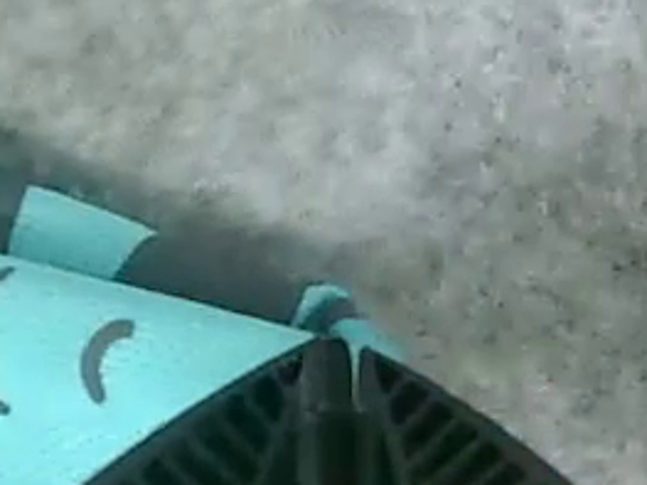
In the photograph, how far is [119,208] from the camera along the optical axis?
14.3cm

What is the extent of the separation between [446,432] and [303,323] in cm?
3.6

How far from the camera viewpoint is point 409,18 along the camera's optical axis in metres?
0.137

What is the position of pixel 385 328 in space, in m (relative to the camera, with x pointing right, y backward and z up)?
(0.008, -0.147, -0.011)

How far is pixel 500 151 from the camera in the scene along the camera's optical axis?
141 millimetres

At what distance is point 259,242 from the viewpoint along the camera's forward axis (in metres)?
0.144

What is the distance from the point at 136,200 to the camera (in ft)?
0.469

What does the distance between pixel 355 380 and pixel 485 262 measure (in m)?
0.029

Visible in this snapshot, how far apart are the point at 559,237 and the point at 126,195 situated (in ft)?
0.184

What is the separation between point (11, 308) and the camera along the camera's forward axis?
0.129 meters

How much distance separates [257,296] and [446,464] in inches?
1.65

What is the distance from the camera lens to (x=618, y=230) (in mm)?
143

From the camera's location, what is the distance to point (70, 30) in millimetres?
138

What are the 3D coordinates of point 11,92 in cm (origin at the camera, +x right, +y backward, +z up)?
(-3.8, -14.0, 1.9)

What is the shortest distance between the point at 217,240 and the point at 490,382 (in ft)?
0.135

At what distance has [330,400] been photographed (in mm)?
120

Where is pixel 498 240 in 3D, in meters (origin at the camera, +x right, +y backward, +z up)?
(0.023, -0.144, 0.000)
